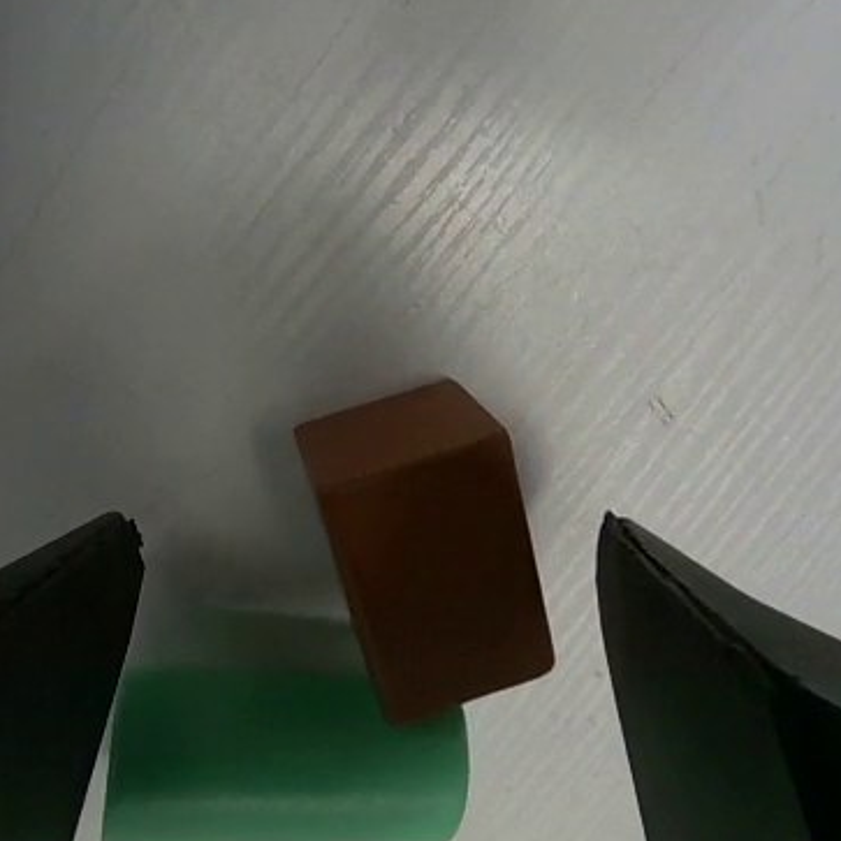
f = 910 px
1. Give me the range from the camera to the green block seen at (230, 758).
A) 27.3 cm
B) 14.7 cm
B
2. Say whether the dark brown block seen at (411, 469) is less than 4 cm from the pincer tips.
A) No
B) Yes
B
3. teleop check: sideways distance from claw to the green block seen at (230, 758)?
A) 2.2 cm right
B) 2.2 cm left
B
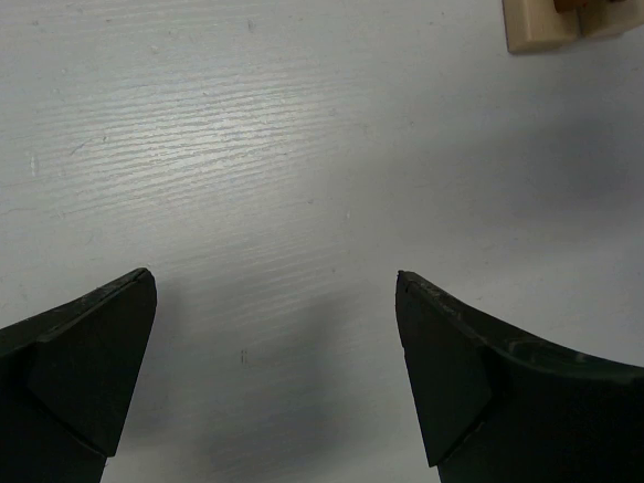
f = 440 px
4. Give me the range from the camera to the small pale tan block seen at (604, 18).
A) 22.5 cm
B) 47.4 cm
A
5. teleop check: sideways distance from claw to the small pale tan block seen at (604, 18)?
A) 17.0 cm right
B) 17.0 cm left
A
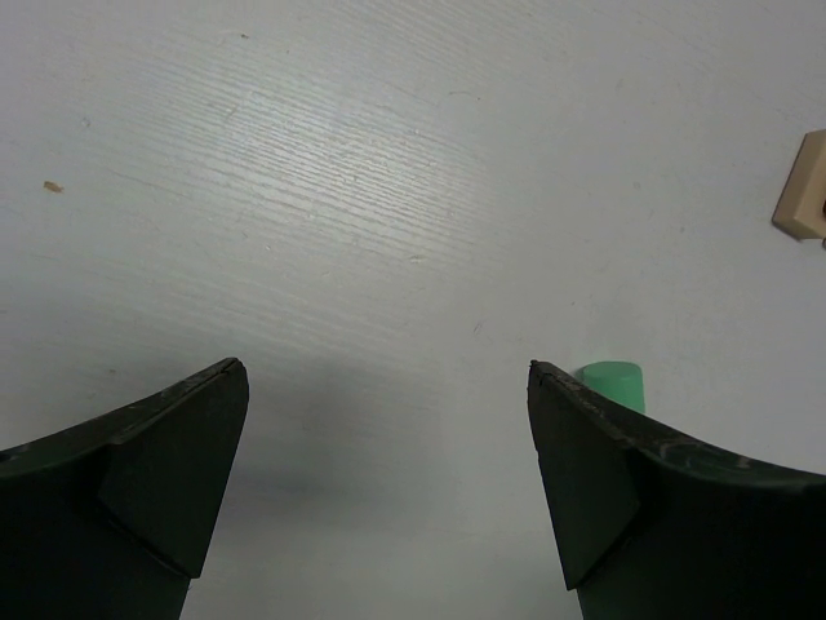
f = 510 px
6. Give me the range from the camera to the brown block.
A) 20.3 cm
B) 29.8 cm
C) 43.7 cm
B
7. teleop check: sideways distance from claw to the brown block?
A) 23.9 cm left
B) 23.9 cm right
B
